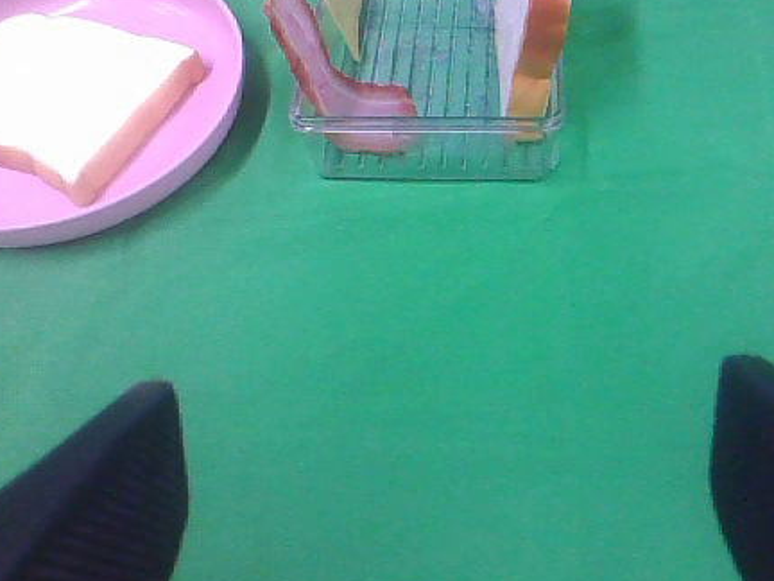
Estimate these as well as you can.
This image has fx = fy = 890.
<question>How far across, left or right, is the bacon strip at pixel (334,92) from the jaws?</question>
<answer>left: 5 cm</answer>
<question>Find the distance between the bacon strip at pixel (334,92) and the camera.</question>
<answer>around 46 cm</answer>
